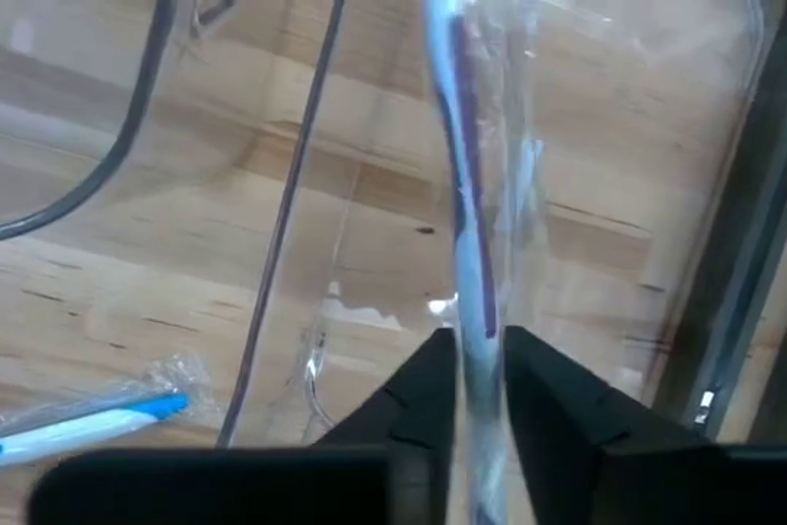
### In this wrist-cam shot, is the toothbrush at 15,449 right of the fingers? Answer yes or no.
no

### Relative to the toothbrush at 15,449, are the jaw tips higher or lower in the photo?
In the photo, the jaw tips appear higher than the toothbrush at 15,449.

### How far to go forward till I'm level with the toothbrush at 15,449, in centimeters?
About 4 centimeters along the axis.

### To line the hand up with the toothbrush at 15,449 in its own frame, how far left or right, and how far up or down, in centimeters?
Move the gripper 16 centimeters to the left and 7 centimeters down.

